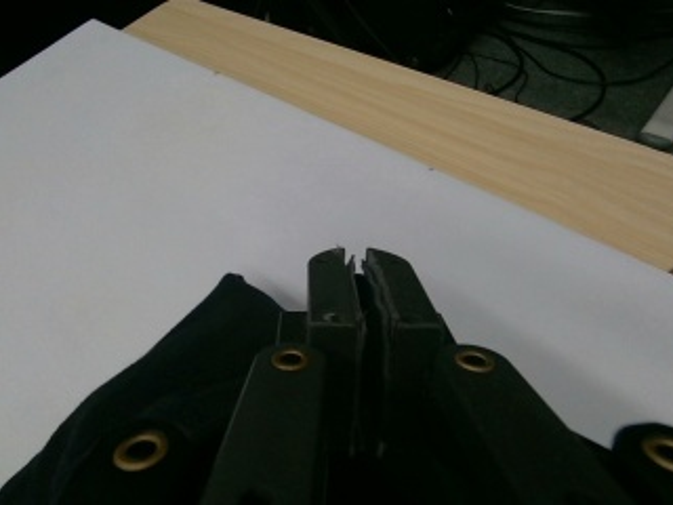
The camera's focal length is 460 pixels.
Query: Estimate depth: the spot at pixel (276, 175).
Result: approximately 283 millimeters
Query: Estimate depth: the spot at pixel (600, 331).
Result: approximately 200 millimeters
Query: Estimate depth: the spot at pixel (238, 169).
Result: approximately 291 millimeters
